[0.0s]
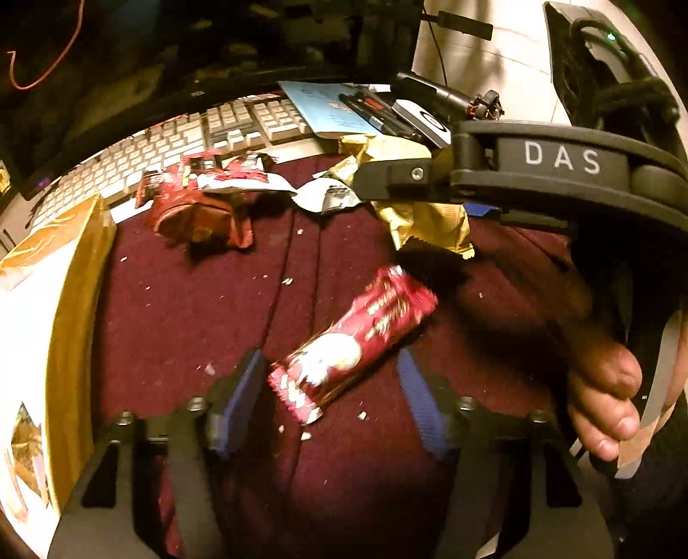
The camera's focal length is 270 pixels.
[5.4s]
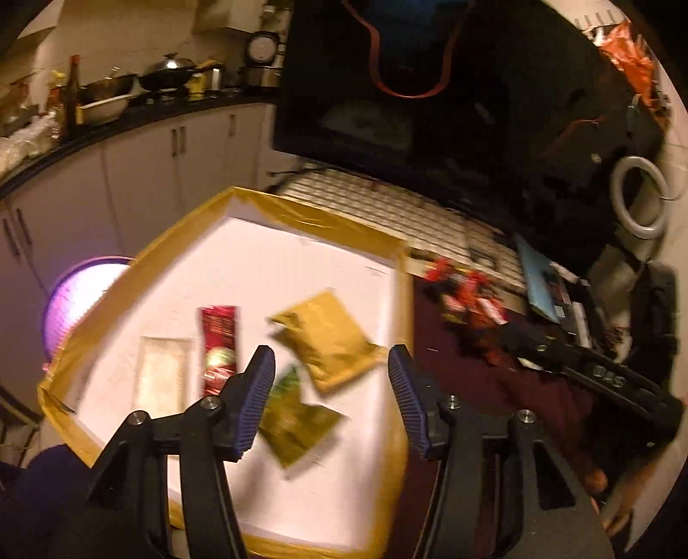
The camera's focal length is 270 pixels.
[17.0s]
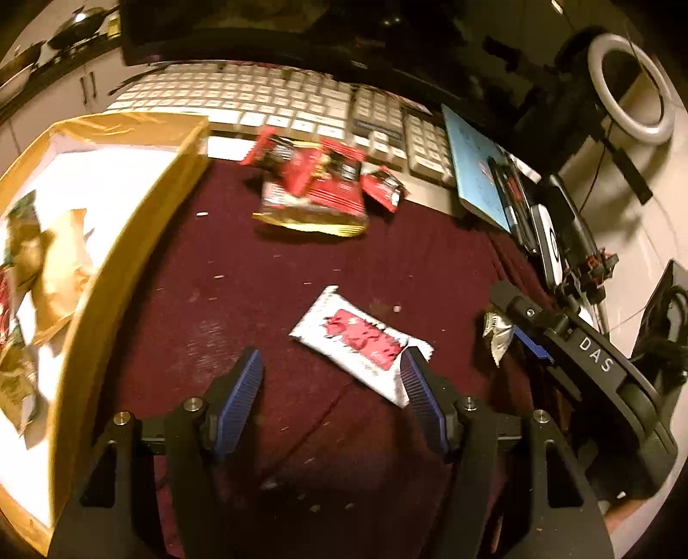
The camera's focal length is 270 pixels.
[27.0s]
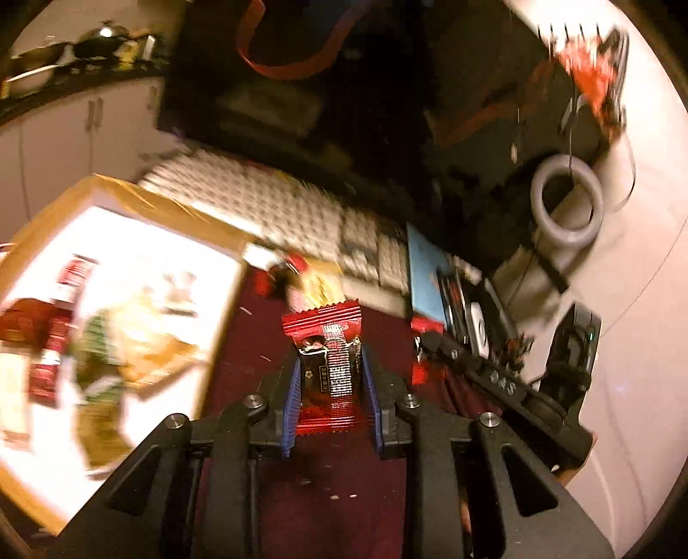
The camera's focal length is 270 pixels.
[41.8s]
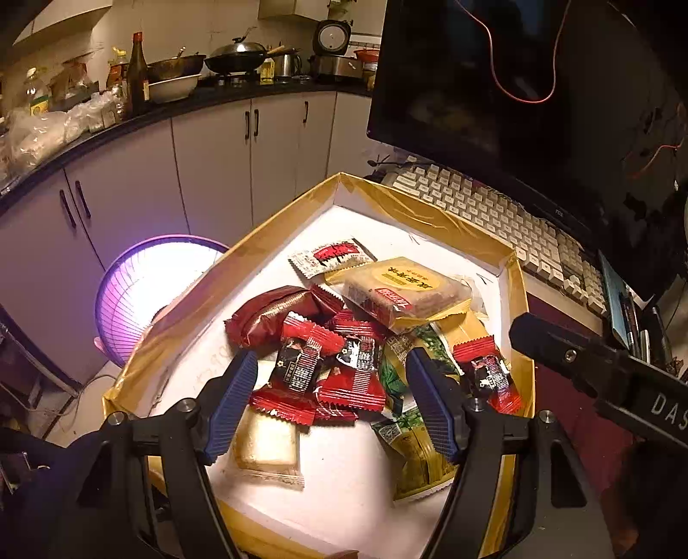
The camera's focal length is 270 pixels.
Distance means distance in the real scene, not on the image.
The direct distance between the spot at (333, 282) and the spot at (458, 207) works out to 22 cm.
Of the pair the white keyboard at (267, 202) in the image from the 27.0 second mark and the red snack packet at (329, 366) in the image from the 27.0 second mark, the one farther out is the white keyboard.
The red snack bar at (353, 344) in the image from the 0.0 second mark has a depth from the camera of 11 cm.
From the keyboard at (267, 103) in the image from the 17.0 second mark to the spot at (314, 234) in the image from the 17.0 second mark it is 16 cm.
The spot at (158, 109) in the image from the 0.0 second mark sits 26 cm from the camera.
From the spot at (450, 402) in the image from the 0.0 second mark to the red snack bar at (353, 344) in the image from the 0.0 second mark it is 5 cm.
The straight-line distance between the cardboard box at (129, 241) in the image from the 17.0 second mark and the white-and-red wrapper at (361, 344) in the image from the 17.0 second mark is 14 cm.
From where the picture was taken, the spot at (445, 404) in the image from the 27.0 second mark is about 28 cm away.
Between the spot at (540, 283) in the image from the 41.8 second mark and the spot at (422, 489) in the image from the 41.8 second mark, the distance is 31 cm.
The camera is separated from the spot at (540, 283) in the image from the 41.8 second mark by 28 cm.
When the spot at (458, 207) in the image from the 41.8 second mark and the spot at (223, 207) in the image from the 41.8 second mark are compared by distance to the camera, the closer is the spot at (458, 207) in the image from the 41.8 second mark.
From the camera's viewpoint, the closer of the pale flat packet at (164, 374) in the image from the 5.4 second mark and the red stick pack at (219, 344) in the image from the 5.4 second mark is the pale flat packet.
